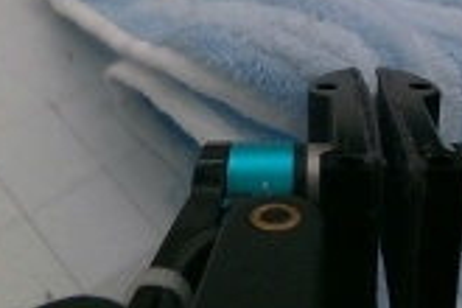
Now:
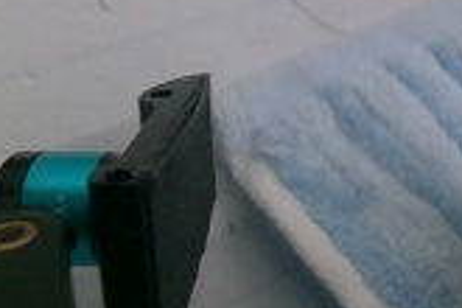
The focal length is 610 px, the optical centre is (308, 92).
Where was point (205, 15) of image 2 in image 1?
out of view
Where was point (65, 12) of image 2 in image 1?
out of view
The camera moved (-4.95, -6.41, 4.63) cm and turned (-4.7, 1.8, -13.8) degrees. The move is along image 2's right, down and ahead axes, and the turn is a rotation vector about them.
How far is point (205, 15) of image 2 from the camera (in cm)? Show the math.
Match in image 1: out of view, so can't triangulate
Depth by eye ~ 14.1 cm
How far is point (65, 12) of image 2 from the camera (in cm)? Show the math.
Match in image 1: out of view, so can't triangulate
Depth by eye ~ 12.8 cm
